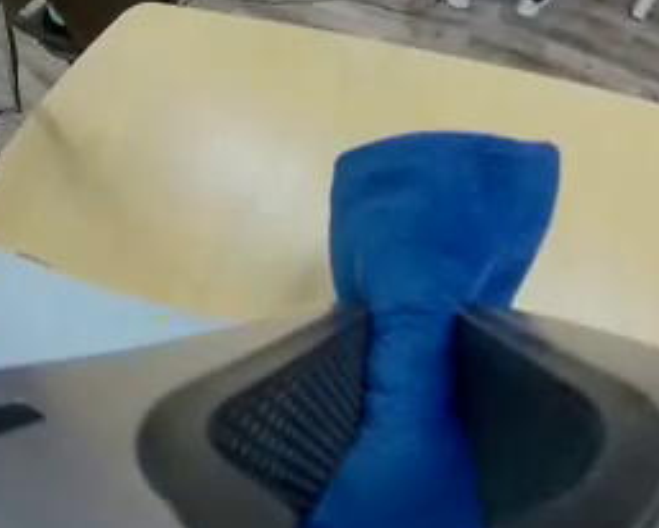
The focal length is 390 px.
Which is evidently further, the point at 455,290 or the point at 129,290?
the point at 129,290

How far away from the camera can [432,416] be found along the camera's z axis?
10.4 cm

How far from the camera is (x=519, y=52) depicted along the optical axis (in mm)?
1160

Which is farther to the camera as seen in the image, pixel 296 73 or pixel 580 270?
pixel 296 73

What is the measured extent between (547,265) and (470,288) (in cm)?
13.0

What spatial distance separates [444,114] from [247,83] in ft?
0.487

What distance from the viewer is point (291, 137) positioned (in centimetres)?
25.1

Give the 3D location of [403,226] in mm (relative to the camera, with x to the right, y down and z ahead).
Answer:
(20, -9, 105)

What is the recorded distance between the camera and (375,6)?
1288mm

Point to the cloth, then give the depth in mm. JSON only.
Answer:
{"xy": [434, 201], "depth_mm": 102}

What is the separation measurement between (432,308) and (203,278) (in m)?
0.162

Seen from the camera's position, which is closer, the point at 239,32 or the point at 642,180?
the point at 642,180

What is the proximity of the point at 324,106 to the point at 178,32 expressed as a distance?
0.537ft

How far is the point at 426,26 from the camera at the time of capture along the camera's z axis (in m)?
1.231

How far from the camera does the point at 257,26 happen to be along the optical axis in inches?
11.18

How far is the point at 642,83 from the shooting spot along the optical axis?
105.5 centimetres

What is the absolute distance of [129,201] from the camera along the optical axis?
10.03 inches

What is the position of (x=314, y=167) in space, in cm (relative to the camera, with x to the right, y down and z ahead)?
(-1.1, -5.9, 24.3)

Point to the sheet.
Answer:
(8, 298)
